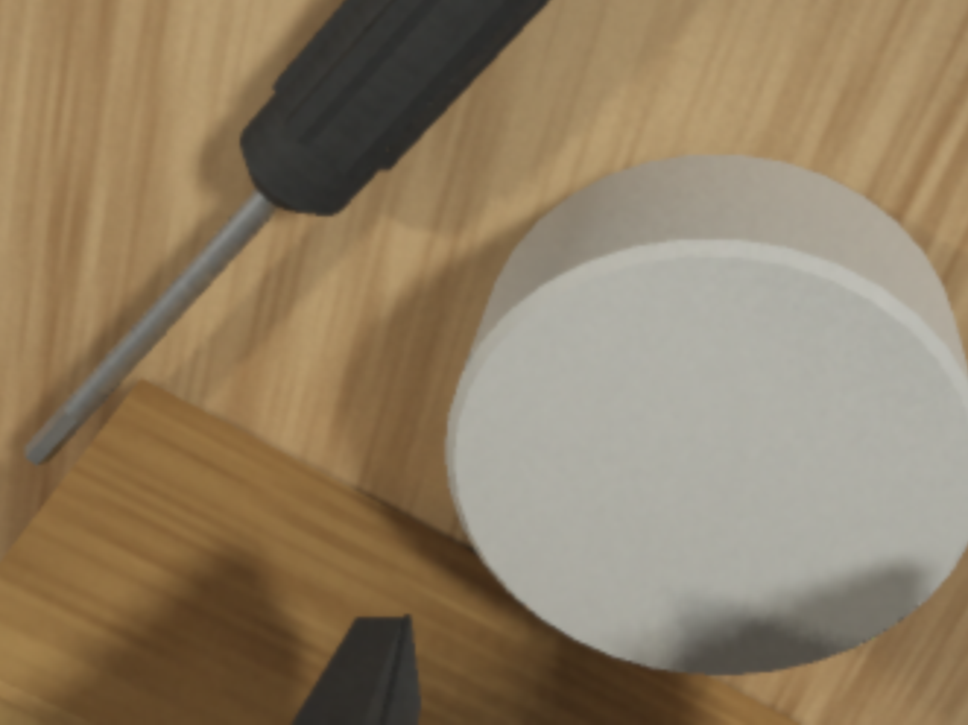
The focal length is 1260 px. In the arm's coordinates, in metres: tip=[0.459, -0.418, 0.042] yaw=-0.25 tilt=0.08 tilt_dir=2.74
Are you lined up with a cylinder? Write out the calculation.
Cylinder: pixel (717, 419)
Where the gripper would land: (751, 505)
Gap right in the picture: about -0.004 m
Gap up in the picture: about 0.011 m
Picture right, in the arm's axes = (cos(yaw), sin(yaw)) = (cos(-0.25), sin(-0.25)) = (0.969, -0.247)
Picture up, in the arm's axes = (-sin(yaw), cos(yaw)) = (0.247, 0.969)
Move = gap right * picture right + gap up * picture up = -0.004 * (0.969, -0.247) + 0.011 * (0.247, 0.969) = (-0.001, 0.012) m
Target = tip + move = (0.459, -0.418) + (-0.001, 0.012) = (0.458, -0.406) m
Length of the move = sqrt((-0.001)^2 + 0.012^2) = 0.012 m
Lined up (within 0.02 m)? 0.012 < 0.02, so yes
